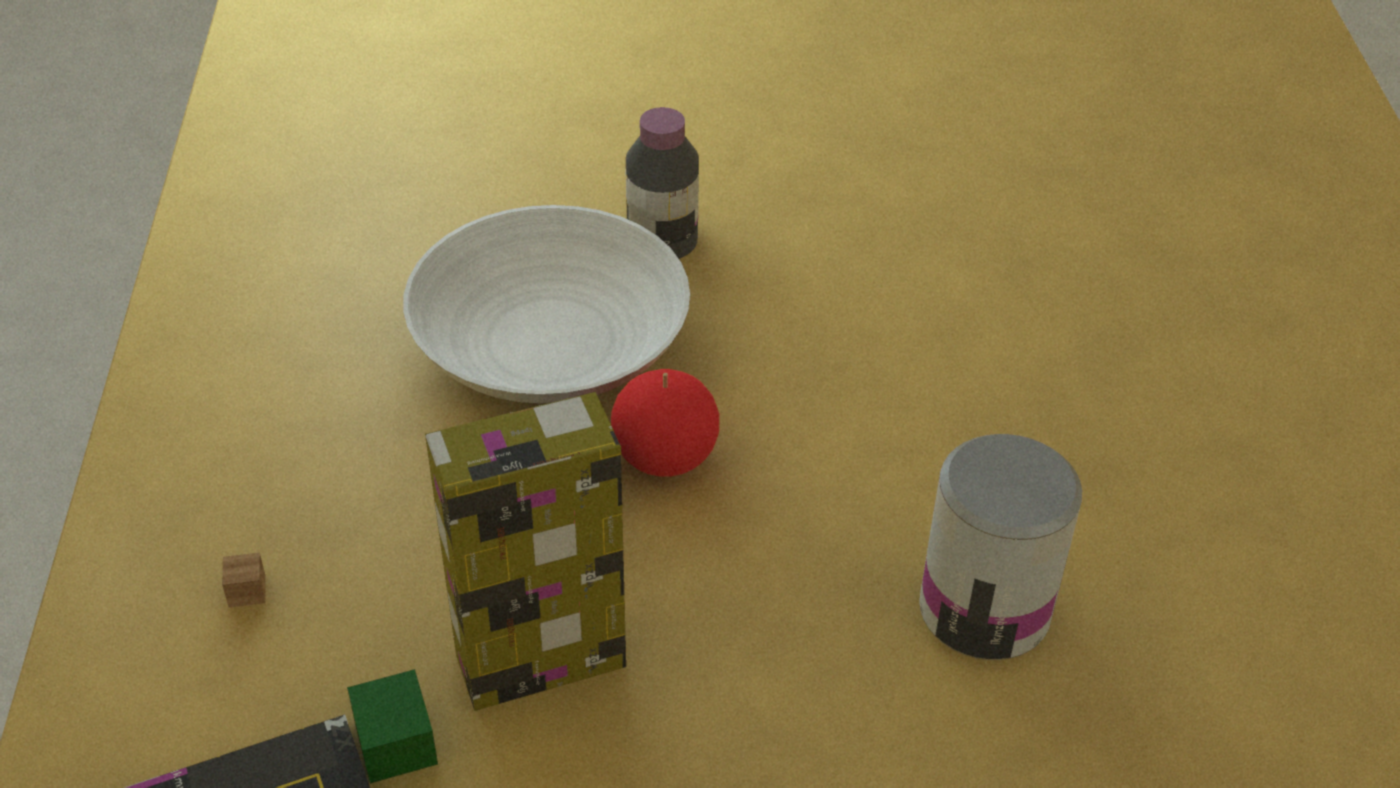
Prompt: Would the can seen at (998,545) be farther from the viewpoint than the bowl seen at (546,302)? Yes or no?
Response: No.

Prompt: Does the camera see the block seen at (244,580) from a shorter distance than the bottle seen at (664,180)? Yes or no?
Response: Yes.

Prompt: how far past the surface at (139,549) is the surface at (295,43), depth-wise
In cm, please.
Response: 37.7 centimetres.

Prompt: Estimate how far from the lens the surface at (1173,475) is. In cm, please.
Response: 104.5 centimetres.

